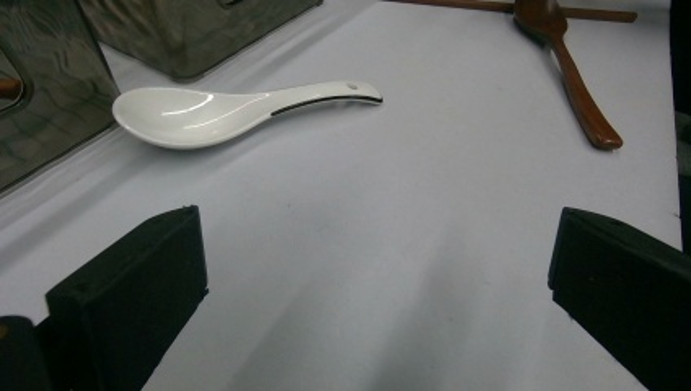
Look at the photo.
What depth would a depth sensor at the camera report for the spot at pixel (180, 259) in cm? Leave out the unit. 6.9
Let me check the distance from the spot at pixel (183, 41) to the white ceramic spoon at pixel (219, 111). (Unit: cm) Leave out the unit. 4.6
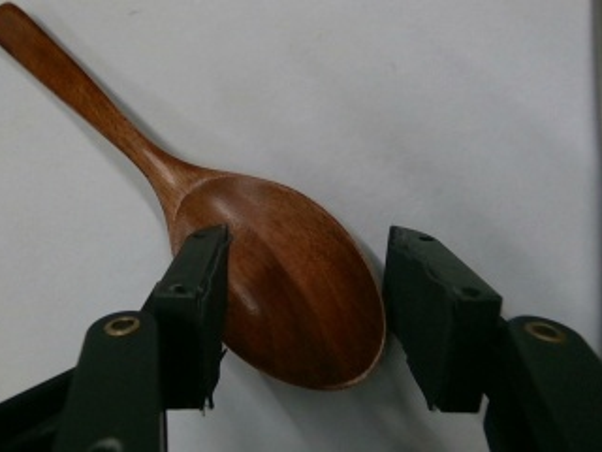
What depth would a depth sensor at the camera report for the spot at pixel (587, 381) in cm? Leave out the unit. 5.7
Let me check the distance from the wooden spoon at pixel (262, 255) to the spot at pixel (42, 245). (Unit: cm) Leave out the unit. 7.7
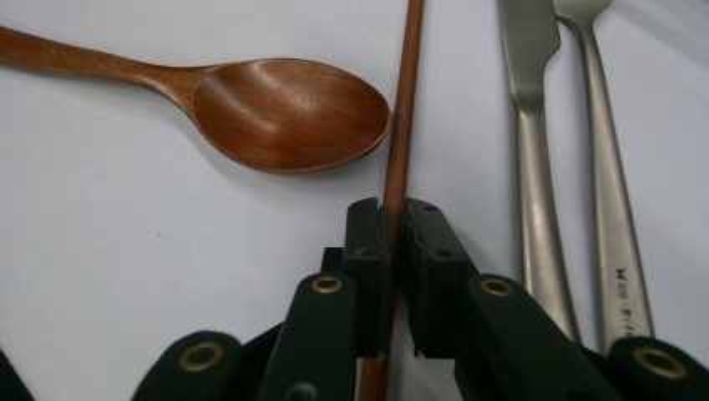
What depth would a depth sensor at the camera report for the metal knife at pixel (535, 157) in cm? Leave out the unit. 11.7
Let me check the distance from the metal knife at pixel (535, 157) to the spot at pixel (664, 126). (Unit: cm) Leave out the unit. 4.9
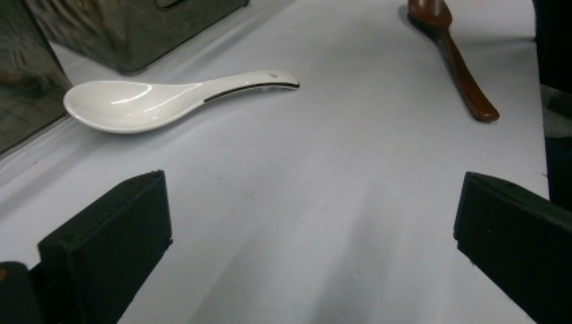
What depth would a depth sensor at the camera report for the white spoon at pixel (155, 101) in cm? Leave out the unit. 17.0
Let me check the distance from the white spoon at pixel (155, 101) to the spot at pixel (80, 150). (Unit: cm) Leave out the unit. 4.7
